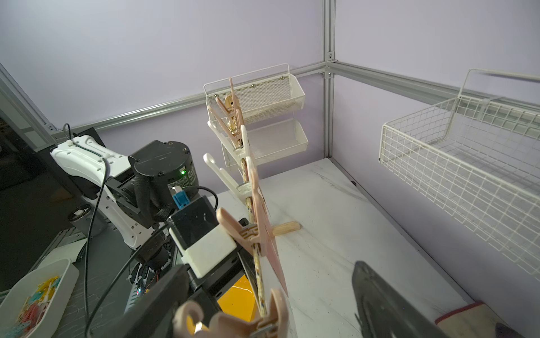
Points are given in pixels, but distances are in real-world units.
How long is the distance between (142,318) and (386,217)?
0.724 m

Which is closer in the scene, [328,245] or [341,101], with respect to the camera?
[328,245]

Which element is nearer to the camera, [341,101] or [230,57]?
[230,57]

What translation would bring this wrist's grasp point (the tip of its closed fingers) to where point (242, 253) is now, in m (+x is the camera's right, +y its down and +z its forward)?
(-0.025, 0.035, 0.100)

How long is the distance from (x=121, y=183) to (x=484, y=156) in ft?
1.987

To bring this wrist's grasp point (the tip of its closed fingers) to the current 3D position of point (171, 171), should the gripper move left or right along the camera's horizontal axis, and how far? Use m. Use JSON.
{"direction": "left", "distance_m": 0.102}

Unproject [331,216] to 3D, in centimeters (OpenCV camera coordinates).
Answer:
(22.9, 16.8, 66.8)

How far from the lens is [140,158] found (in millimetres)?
217

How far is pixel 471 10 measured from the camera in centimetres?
30.9

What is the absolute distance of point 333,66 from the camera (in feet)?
2.327

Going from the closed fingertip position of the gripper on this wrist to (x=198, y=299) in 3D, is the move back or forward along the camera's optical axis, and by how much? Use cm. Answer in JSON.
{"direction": "forward", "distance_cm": 7.8}

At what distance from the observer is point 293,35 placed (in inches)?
26.71

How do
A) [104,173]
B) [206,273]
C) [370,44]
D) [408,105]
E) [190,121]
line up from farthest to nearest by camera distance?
[190,121]
[370,44]
[408,105]
[104,173]
[206,273]

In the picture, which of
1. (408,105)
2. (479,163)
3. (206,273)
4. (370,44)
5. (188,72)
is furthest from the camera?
(188,72)

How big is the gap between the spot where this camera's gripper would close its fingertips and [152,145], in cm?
20.8

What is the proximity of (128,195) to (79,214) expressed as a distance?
0.779m

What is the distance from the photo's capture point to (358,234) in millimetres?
596

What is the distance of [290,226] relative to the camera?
0.655m

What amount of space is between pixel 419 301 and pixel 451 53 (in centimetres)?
49.9

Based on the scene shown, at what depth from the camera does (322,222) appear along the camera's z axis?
2.149 feet

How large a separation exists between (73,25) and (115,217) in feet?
1.721

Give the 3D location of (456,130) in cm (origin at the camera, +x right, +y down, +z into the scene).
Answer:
(36.9, -6.2, 36.6)

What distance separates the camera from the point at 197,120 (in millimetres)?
736

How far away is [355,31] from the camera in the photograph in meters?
0.580

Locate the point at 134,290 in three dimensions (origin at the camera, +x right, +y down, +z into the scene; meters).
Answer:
(-0.413, 0.365, 0.590)

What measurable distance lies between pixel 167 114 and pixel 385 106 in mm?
725

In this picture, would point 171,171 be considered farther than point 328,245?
No
